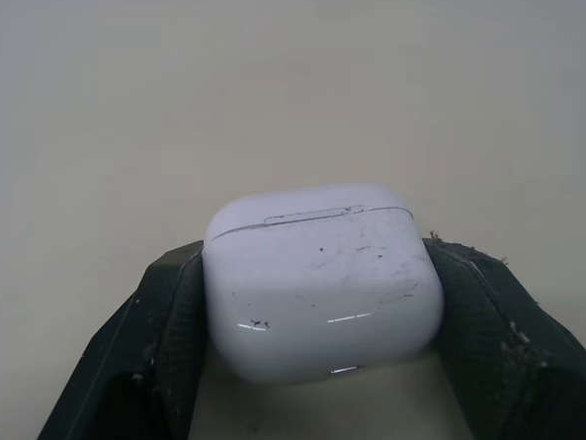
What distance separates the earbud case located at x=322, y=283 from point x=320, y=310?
Approximately 0.5 centimeters.
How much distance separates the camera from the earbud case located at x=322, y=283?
Approximately 7.8 centimeters.
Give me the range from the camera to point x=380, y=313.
Approximately 7.6 centimeters.
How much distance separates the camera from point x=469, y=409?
Approximately 7.0 centimeters.
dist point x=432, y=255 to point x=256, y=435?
Approximately 5.5 centimeters.
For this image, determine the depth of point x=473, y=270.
Approximately 7.3 centimeters.
